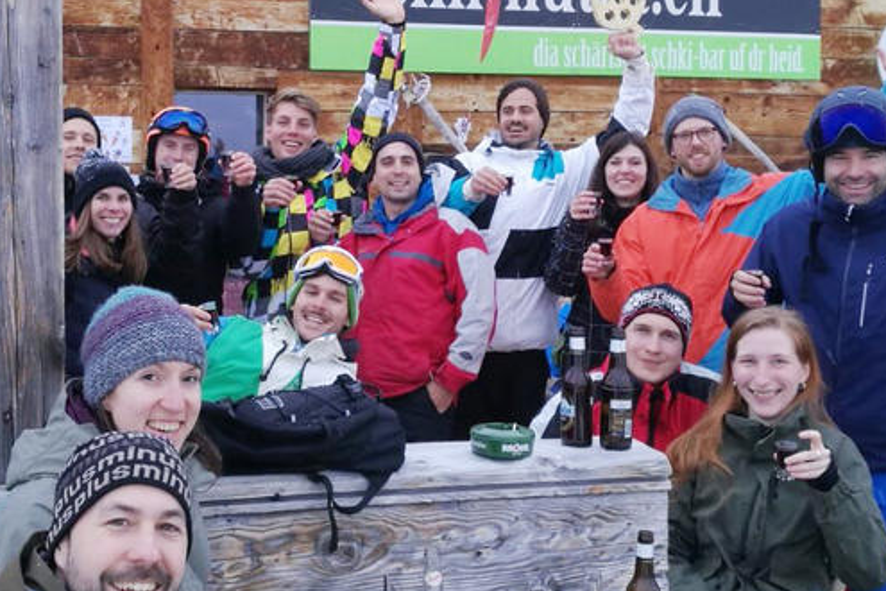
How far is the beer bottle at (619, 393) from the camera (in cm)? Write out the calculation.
Endpoints: (618, 335), (618, 451)
True size ~ 36.7 cm
Apparent size = 451 - 335 = 116 px
Focal length ~ 1160 px
Depth = focal length * true size / apparent size = 1160 * 36.7 / 116 = 367.0 cm
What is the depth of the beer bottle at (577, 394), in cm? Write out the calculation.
Endpoints: (575, 328), (574, 446)
True size ~ 38.8 cm
Apparent size = sqrt((575 - 574)**2 + (446 - 328)**2) = 118 px
Depth = focal length * true size / apparent size = 1160 * 38.8 / 118 = 381.4 cm
